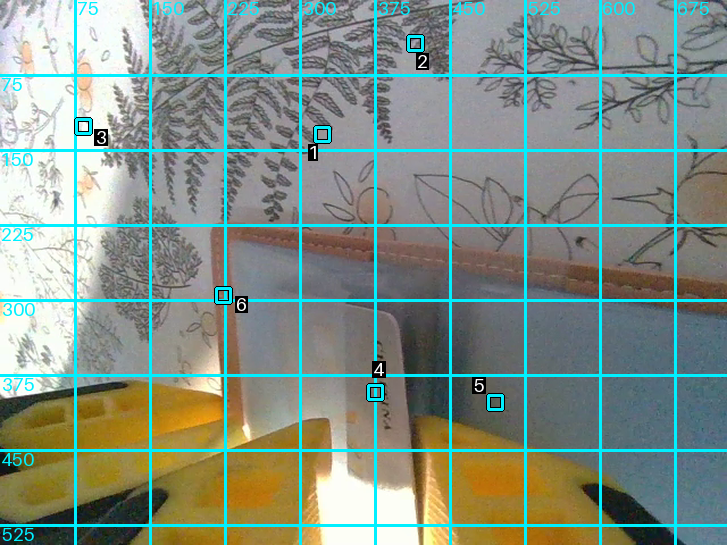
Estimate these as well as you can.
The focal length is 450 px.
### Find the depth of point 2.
4 in.

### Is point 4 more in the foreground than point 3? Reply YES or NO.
YES.

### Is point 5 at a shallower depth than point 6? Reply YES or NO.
YES.

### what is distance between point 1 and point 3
5 in.

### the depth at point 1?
5 in.

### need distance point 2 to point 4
3 in.

